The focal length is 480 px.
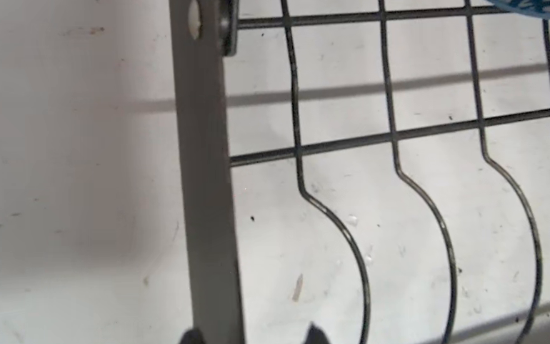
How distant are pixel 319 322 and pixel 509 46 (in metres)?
0.122

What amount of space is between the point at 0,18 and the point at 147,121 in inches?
2.07

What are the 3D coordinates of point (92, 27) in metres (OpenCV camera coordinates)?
(-0.058, -0.043, 0.145)

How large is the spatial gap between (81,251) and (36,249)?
0.013 metres

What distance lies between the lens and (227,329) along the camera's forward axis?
9.6 cm

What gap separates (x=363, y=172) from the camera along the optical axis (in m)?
0.173

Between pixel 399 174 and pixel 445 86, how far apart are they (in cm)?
3.6

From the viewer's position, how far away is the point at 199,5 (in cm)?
9.1

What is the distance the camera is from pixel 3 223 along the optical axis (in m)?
0.142

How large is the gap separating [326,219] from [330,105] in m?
0.037

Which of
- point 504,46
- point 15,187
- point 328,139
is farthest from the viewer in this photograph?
point 504,46

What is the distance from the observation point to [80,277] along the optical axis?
0.493ft

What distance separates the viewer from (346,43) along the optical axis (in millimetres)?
167

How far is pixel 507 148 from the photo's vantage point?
191mm

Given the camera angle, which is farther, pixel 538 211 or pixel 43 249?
pixel 538 211

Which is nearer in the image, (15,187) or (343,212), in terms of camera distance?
(15,187)

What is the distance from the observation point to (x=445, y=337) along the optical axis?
0.186 metres

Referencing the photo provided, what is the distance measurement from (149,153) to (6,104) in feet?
0.146

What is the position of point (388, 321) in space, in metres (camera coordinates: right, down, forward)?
(0.039, 0.046, 0.183)

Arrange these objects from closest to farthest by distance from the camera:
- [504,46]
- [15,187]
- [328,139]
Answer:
[15,187]
[328,139]
[504,46]

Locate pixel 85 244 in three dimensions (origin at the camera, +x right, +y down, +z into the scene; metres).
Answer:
(-0.058, 0.019, 0.150)

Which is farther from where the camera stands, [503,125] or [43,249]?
[503,125]

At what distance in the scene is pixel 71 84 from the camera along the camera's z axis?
144mm
